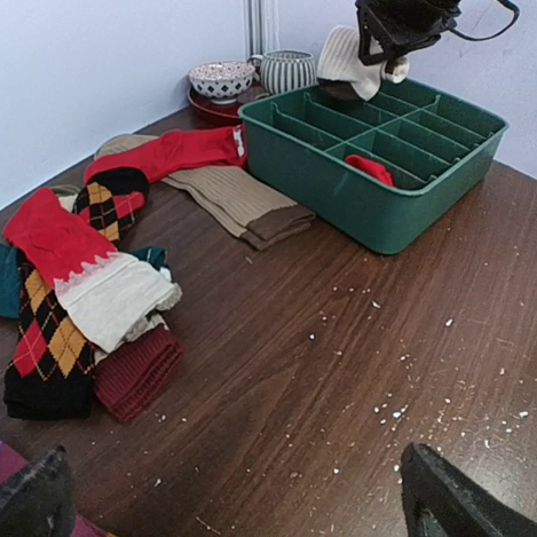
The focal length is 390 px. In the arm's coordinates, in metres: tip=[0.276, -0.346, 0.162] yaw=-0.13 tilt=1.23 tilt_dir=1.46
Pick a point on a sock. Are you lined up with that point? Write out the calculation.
Sock: pixel (175, 151)
Spot straight below the gripper: (251, 536)
Error right in the image ≈ -0.086 m
Error up in the image ≈ 0.410 m
Image right, in the arm's axes = (cos(yaw), sin(yaw)) = (cos(-0.13), sin(-0.13)) = (0.992, -0.130)
Image up, in the arm's axes = (-sin(yaw), cos(yaw)) = (0.130, 0.992)
Move = error right × image right + error up × image up = -0.086 × (0.992, -0.130) + 0.410 × (0.130, 0.992) = (-0.032, 0.418) m
New position = tip + move = (0.276, -0.346) + (-0.032, 0.418) = (0.244, 0.072) m
Distance to move = √((-0.032)² + 0.418²) = 0.419 m
Lined up (within 0.02 m)? 0.419 ≥ 0.02, so no
